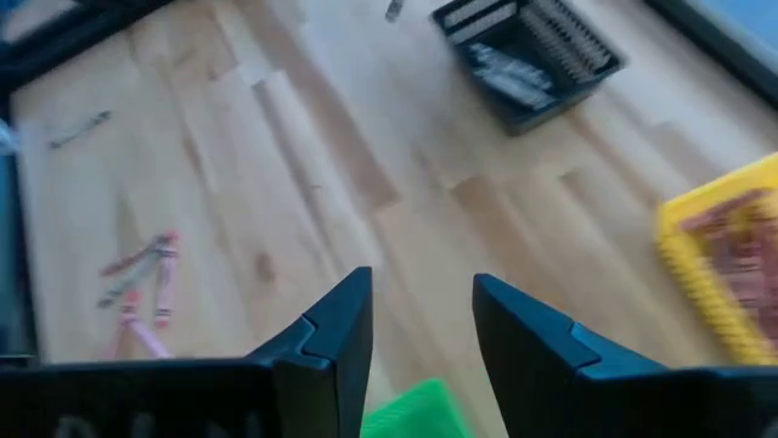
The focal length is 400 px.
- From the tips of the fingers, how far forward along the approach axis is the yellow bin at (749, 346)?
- around 11.6 centimetres
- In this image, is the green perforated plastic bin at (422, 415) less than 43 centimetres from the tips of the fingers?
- yep
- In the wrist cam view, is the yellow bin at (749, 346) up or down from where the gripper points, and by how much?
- 11.2 centimetres down
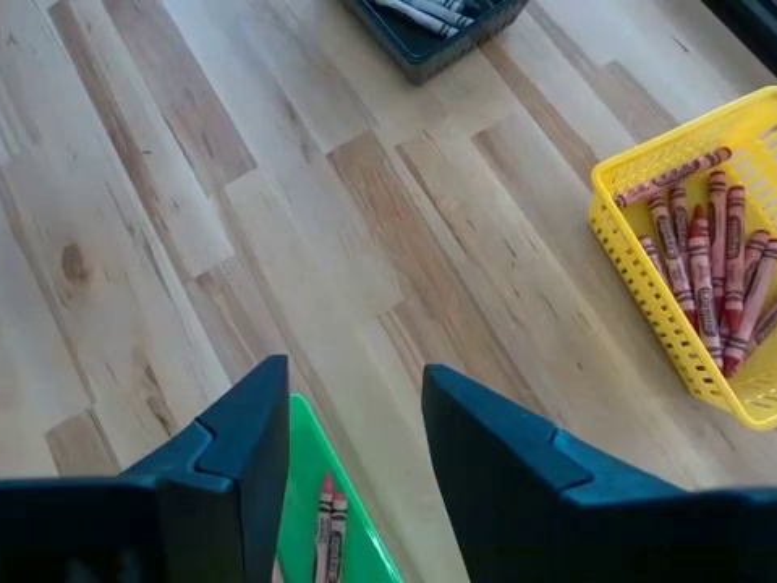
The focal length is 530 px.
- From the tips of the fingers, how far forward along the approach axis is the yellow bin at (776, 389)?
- around 14.2 centimetres
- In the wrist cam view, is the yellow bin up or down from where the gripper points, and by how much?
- 8.7 centimetres down
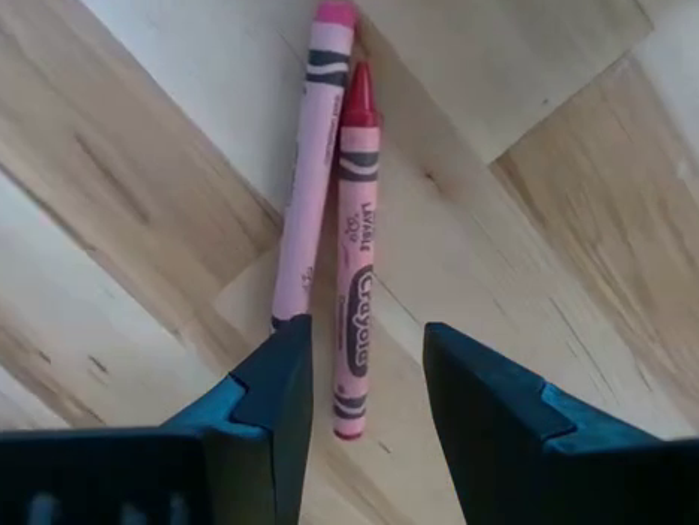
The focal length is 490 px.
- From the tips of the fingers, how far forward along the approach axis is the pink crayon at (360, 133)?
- around 1.1 centimetres
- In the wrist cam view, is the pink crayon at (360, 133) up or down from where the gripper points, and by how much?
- 4.4 centimetres up
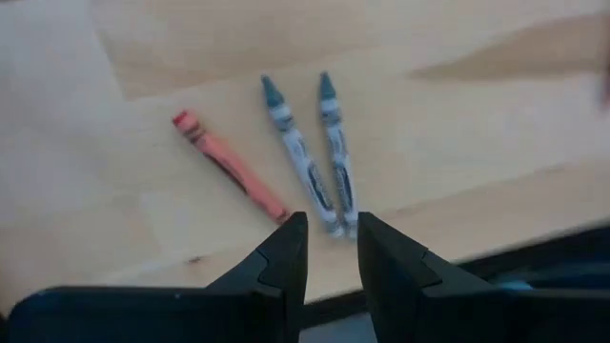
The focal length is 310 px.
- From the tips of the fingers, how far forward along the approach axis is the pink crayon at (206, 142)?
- around 4.8 centimetres
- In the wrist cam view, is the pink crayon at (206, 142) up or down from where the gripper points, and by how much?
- 1.9 centimetres up
